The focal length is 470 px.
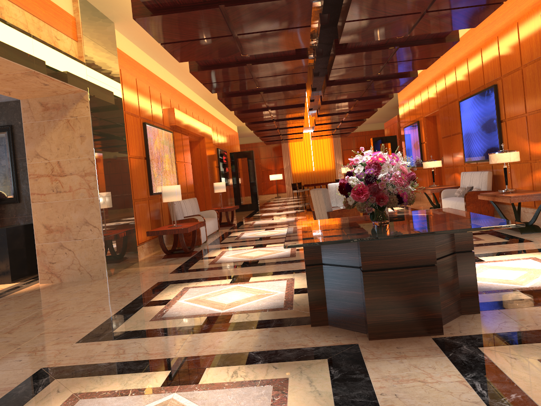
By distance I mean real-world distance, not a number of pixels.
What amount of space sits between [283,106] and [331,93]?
7.27ft

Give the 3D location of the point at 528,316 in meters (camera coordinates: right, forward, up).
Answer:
(1.91, 3.46, -0.98)

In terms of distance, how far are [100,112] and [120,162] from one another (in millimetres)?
965

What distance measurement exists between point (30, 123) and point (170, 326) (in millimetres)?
4399

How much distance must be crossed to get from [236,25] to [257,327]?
407 cm

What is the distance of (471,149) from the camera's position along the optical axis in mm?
10449

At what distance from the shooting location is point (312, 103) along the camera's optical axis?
19436 mm

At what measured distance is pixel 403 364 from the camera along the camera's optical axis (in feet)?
9.34

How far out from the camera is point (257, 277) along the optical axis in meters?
5.83

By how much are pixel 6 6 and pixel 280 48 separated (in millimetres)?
3896

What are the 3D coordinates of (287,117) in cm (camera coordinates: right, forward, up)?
(59, 1620, 230)

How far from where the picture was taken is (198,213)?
461 inches

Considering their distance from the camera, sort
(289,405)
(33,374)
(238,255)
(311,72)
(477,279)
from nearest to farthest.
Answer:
1. (289,405)
2. (33,374)
3. (477,279)
4. (238,255)
5. (311,72)

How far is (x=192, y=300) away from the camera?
4.99 metres

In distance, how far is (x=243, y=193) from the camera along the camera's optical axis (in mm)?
24347

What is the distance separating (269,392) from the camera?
8.69 ft

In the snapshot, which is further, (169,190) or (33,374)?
(169,190)

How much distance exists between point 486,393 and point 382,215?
5.59ft

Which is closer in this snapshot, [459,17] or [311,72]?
[459,17]

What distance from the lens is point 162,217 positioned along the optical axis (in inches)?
394

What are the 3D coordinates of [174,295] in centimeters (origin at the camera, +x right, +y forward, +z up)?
(-109, 533, -126)

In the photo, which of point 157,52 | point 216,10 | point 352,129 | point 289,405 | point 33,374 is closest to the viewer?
point 289,405

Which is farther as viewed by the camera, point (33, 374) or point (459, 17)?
point (459, 17)
